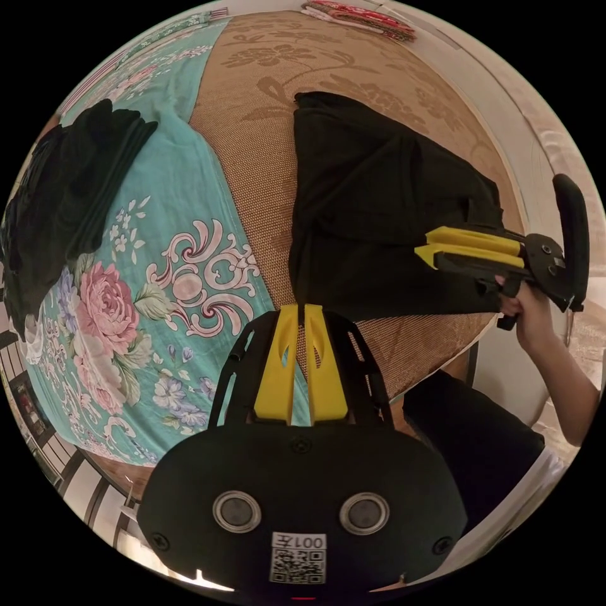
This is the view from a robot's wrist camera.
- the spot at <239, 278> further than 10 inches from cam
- no
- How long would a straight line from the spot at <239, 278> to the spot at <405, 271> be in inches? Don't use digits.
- ten inches
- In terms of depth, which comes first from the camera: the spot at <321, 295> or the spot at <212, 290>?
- the spot at <212, 290>
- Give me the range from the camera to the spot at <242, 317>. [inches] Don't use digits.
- nine inches
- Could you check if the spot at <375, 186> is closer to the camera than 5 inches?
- no
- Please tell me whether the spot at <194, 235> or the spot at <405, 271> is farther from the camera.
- the spot at <405, 271>
